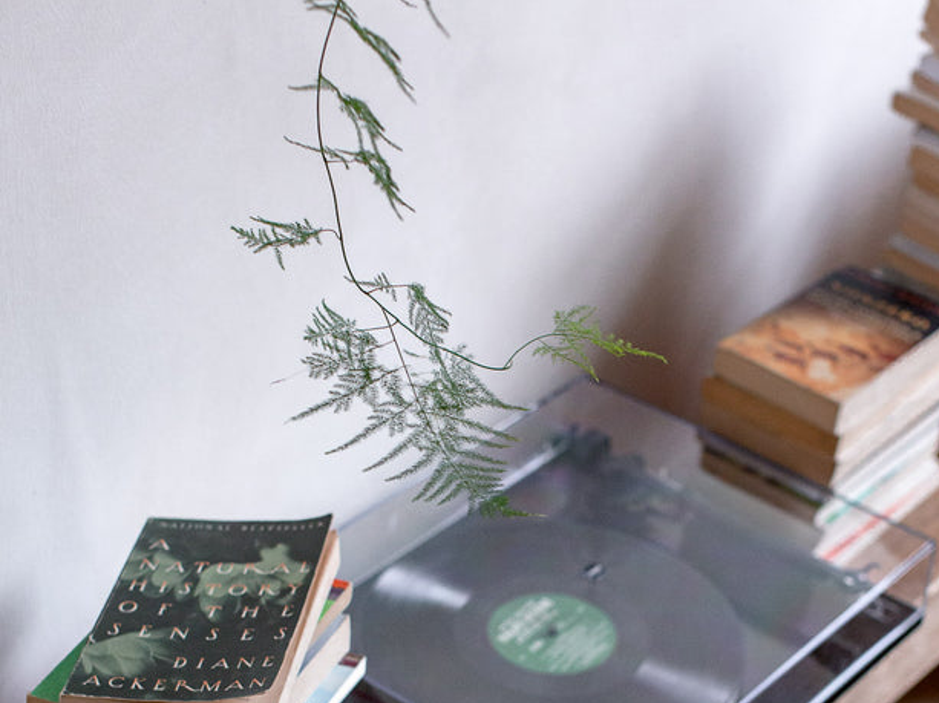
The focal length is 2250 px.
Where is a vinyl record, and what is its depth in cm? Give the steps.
Pixel: (550, 640)
Edges: (353, 608), (739, 671)
Size in pixels = sqrt((739 - 353)**2 + (671 - 608)**2) = 391 px
Physical size ~ 28.7 cm
Depth = focal length * physical size / size in pixels = 2250 * 28.7 / 391 = 165.2 cm
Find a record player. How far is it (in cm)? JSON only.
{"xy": [608, 636], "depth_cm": 166.2}
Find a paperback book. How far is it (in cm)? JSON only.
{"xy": [206, 630], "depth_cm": 136.2}
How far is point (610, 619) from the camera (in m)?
1.68
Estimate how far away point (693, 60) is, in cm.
183.8
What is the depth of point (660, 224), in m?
1.91
